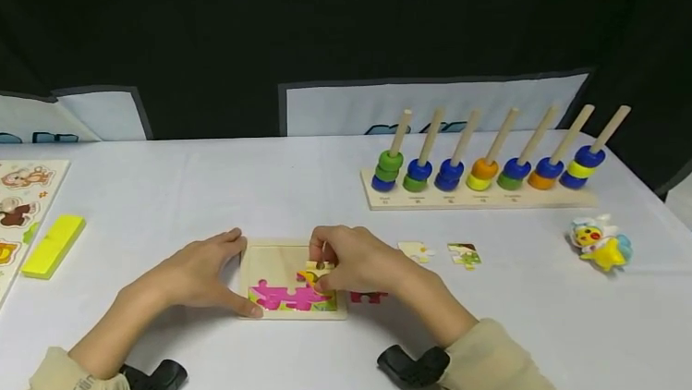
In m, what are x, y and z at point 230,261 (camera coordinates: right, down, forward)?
(-0.127, 0.082, 0.483)

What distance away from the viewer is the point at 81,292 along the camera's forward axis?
428 millimetres

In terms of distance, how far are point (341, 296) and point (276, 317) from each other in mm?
72

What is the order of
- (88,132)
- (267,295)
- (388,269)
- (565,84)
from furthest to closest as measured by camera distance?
(565,84), (88,132), (267,295), (388,269)

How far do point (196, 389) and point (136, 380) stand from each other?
6.4cm

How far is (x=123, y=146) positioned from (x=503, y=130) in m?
0.504

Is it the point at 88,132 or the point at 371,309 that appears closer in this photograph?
the point at 371,309

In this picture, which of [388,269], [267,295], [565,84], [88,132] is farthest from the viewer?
[565,84]

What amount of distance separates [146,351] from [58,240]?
0.180 m

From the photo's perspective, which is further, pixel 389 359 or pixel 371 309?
pixel 371 309

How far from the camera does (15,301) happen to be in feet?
1.336

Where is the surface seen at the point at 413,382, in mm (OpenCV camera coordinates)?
(55, 175, 395)

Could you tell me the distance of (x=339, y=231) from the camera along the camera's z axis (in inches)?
17.11

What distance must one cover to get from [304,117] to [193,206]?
21.5 centimetres

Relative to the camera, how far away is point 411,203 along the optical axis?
0.587 meters

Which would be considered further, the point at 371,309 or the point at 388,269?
the point at 371,309

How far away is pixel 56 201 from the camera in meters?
0.512

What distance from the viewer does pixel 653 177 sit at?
67.5cm

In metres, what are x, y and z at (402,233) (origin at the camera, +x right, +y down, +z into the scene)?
(0.064, 0.051, 0.550)

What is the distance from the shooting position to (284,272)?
0.484 m

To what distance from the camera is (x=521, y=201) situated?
0.614m

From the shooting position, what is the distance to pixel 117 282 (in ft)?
1.457

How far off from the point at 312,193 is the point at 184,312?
0.775 ft
